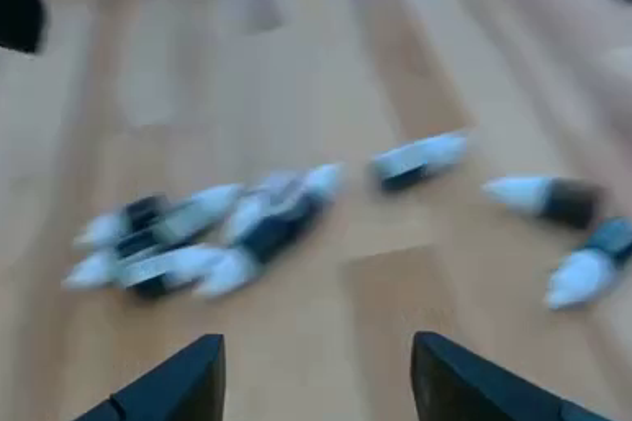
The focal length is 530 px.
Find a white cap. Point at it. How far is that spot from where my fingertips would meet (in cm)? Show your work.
Where the fingertips would meet: at (322, 360), depth: about 11.0 cm
White cap: at (585, 276), depth: about 21.0 cm
Ahead = object depth - fingertip depth = 21.0 - 11.0 = 10.0 cm
Right of the fingertips: about 11.4 cm
Down from the fingertips: about -1.6 cm
Total distance = sqrt(ahead^2 + right^2 + down^2) = sqrt(10.0^2 + 11.4^2 + (-1.6)^2) = 15.2 cm
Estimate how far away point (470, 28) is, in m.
0.348
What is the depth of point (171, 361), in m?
0.091
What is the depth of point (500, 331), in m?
0.220
